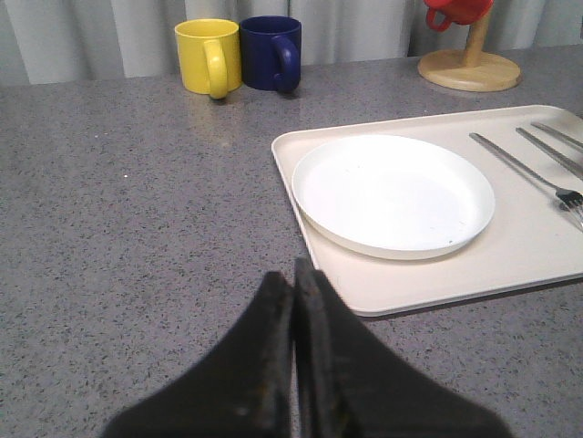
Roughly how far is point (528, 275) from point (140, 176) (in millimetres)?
368

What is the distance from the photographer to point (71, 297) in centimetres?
33.3

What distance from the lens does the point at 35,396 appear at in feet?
0.892

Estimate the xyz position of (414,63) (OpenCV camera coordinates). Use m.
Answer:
(0.199, -0.221, 0.734)

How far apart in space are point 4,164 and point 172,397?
1.681 feet

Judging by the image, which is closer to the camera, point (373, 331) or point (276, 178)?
point (373, 331)

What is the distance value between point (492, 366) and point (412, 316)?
5.8 centimetres

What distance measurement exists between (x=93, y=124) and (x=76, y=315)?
30.8cm

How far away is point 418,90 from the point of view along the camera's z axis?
643mm

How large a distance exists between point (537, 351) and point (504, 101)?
0.412 m

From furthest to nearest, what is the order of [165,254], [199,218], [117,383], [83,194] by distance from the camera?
1. [83,194]
2. [199,218]
3. [165,254]
4. [117,383]

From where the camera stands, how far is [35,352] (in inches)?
11.65

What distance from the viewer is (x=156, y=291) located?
337 millimetres

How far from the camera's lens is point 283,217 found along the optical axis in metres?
0.409

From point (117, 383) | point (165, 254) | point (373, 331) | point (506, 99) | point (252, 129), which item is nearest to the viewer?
point (117, 383)

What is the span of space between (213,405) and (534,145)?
539mm

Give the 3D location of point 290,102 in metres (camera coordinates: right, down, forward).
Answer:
(-0.003, -0.131, 0.610)

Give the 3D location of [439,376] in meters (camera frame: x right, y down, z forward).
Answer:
(0.092, 0.111, 0.281)

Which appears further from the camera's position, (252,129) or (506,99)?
(506,99)

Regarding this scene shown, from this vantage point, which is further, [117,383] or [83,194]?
[83,194]

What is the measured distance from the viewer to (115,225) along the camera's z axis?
39.8cm

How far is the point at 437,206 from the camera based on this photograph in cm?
41.4

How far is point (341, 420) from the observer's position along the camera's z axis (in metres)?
0.065
